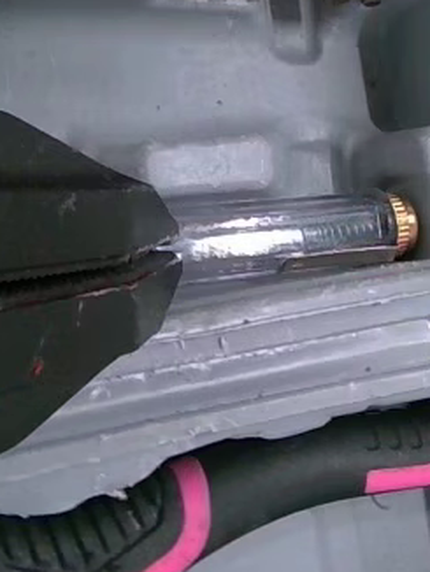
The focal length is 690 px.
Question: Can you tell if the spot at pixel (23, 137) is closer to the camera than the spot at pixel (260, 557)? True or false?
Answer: true

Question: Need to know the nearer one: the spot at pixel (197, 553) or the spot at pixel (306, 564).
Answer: I'd say the spot at pixel (197, 553).

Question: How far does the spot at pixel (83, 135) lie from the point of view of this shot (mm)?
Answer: The camera is 106 mm from the spot at pixel (83, 135).

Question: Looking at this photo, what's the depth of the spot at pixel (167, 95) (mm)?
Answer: That's 111 mm.

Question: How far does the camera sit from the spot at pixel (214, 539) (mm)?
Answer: The camera is 103 mm from the spot at pixel (214, 539).

